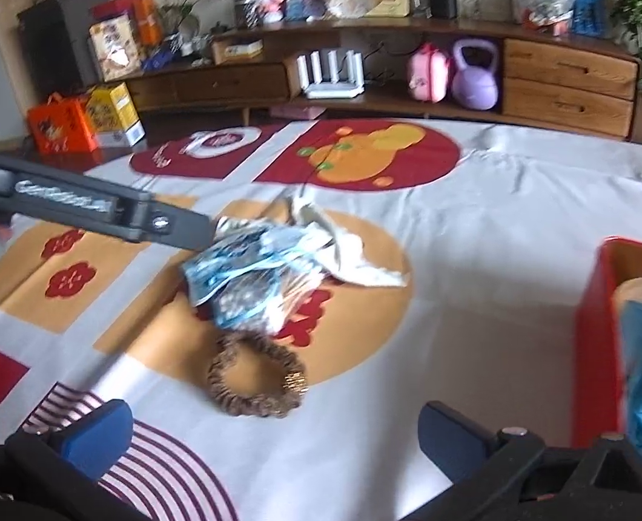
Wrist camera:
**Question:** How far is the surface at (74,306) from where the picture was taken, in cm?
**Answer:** 35.8cm

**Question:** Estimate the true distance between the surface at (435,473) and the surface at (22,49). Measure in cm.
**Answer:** 316.1cm

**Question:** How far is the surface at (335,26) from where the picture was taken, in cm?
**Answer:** 162.1cm

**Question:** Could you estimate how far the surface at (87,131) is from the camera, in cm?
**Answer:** 210.6cm

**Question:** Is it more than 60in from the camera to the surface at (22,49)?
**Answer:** yes

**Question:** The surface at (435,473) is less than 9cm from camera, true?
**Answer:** no

